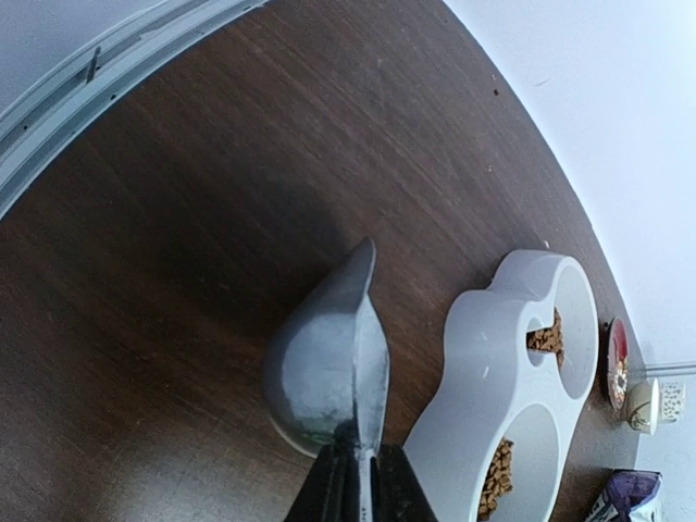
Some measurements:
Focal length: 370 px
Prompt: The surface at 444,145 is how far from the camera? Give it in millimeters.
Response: 287 millimeters

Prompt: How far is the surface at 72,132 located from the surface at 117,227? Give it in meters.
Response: 0.054 meters

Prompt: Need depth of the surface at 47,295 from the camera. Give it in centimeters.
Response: 11.2 centimeters

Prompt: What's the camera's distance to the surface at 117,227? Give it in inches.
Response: 5.3 inches

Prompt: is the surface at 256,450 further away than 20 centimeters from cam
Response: no

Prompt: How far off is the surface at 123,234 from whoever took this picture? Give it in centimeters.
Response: 13.6 centimeters

